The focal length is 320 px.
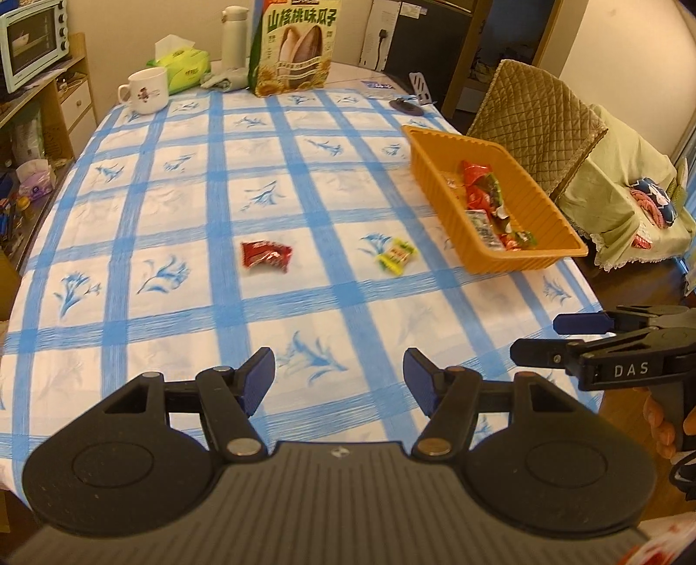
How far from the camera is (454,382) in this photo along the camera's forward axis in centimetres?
9.0

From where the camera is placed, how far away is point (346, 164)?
0.476 meters

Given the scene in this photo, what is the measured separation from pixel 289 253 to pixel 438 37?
3.615 feet

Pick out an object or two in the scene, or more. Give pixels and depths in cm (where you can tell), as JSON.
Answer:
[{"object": "blue-and-white checked tablecloth", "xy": [174, 208], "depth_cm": 36.3}, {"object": "crinkled red snack packet", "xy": [266, 256], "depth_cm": 32.3}, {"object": "glossy yellow candy", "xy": [396, 256], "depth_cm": 35.5}, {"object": "ribbed orange plastic tray", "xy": [520, 260]}]

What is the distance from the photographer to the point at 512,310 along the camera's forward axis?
1.154ft

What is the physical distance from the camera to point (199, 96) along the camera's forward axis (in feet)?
1.911

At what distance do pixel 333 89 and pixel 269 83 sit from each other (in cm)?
17.3

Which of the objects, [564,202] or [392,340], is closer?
[392,340]

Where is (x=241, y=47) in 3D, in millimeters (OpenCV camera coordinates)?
(-258, -599, 673)

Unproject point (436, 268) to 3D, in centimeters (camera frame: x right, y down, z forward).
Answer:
(11.4, -0.7, 37.0)

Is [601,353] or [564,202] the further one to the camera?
[564,202]

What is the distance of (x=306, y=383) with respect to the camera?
26.1cm

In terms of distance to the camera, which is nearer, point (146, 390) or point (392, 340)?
point (146, 390)

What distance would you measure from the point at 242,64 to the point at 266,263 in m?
0.701

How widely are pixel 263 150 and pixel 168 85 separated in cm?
35.9

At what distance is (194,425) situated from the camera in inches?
8.56

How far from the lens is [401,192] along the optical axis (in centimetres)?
45.4

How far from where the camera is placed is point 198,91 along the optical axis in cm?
60.1
